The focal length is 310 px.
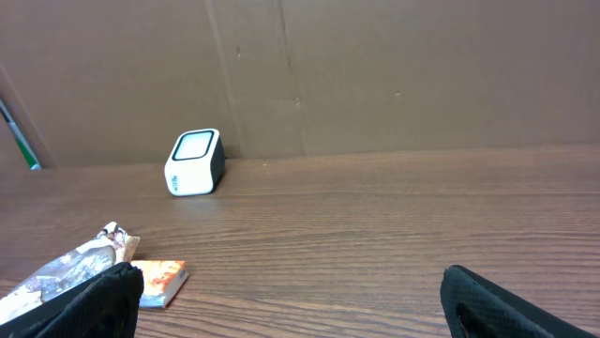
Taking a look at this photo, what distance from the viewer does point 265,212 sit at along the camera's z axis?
47.7cm

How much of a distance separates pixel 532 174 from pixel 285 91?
1.450 feet

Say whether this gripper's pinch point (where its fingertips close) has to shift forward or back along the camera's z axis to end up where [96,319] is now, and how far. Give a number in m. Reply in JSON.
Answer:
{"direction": "back", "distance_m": 0.019}

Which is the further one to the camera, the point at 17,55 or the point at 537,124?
the point at 17,55

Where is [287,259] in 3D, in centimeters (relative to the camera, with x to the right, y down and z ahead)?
(-1.2, 11.3, 37.4)

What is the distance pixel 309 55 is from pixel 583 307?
19.76 inches

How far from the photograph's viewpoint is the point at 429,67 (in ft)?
1.727

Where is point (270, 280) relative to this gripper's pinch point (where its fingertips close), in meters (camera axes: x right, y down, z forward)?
(-0.030, 0.094, 0.253)

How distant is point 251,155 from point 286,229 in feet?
0.997

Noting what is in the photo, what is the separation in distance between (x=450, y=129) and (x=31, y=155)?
3.758ft

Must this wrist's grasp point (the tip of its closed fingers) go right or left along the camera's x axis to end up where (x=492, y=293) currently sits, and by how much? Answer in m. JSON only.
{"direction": "right", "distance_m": 0.047}

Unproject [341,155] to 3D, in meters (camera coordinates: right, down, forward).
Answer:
(0.092, -0.025, 0.632)

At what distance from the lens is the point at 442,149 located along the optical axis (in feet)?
1.914

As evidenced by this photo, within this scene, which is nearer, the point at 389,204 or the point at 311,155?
the point at 389,204

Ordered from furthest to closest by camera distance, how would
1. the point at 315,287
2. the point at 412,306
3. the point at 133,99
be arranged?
1. the point at 133,99
2. the point at 315,287
3. the point at 412,306

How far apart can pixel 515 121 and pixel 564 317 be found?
38.0 cm

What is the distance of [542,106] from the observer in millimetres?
513

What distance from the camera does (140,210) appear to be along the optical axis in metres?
0.547

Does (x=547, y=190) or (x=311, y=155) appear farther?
(x=311, y=155)

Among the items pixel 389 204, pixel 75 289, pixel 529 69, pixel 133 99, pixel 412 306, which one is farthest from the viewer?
pixel 133 99

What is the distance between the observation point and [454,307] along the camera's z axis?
8.8 centimetres

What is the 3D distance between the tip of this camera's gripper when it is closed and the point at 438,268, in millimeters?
287

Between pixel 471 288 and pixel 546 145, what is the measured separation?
0.605m

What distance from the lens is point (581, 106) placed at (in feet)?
1.637

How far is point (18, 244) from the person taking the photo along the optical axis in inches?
19.82

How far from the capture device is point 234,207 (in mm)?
506

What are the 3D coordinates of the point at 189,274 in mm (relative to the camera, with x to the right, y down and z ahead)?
(-134, 133, 377)
